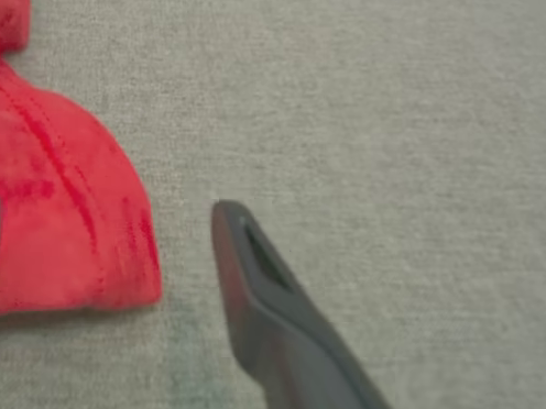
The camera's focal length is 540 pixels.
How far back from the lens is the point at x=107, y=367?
approx. 11.2 cm
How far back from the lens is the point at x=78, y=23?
approx. 17.8 cm
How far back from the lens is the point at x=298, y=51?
approx. 20.0 cm
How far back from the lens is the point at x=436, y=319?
approx. 14.3 cm
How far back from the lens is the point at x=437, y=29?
approx. 23.2 cm
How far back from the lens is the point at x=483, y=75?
approx. 21.7 cm
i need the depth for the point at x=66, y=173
approx. 12.2 cm
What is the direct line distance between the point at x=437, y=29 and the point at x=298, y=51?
approx. 6.4 cm
